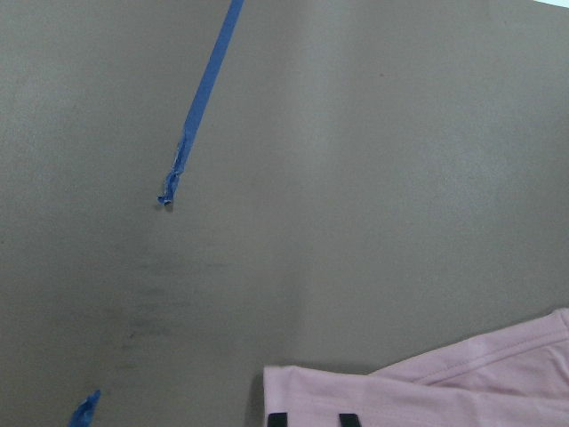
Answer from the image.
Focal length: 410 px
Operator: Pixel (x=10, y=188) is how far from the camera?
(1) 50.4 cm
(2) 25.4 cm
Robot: 2
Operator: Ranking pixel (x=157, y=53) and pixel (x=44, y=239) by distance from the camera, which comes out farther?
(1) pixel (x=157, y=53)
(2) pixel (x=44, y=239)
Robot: 1
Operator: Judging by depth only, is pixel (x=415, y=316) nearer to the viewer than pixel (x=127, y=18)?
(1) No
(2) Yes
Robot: 2
